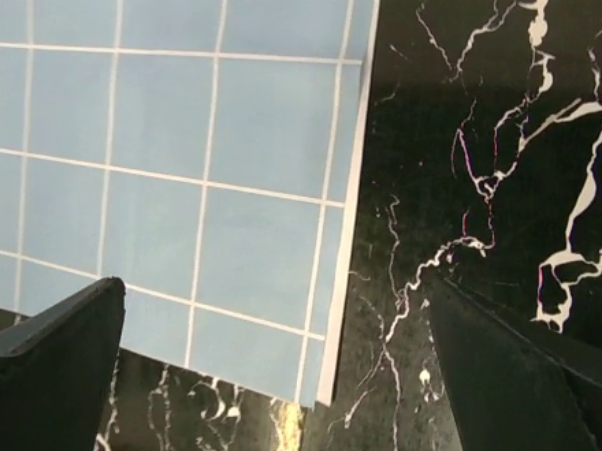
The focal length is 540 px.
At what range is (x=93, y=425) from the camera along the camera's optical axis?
0.410ft

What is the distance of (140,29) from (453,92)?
212mm

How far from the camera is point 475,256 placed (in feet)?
0.959

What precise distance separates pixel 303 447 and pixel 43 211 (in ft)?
0.850

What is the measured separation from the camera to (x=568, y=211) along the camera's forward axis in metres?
0.274

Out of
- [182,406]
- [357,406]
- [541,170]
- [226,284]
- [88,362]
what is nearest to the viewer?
[88,362]

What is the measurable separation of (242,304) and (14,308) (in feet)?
0.692

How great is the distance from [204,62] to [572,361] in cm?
30.2

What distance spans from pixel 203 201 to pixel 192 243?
30mm

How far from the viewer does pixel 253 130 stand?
33.3 centimetres

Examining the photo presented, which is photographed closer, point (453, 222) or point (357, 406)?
point (453, 222)

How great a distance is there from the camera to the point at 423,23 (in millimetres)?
292

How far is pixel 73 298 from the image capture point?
0.410 feet

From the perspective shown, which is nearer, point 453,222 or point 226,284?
point 453,222

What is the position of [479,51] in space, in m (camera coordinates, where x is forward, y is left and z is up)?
(0.283, -0.094, 0.092)

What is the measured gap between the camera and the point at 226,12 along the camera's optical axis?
33.3 centimetres

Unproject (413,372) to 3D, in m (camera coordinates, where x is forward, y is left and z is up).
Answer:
(0.310, -0.064, -0.084)

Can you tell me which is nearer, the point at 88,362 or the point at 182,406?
the point at 88,362

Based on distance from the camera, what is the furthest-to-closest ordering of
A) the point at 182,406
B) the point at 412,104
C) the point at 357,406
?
1. the point at 182,406
2. the point at 357,406
3. the point at 412,104

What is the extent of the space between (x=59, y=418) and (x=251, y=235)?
23.8 cm

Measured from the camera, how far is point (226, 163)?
342 mm

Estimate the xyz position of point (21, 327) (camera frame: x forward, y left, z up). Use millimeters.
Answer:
(105, 56, -20)

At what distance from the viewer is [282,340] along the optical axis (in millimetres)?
338
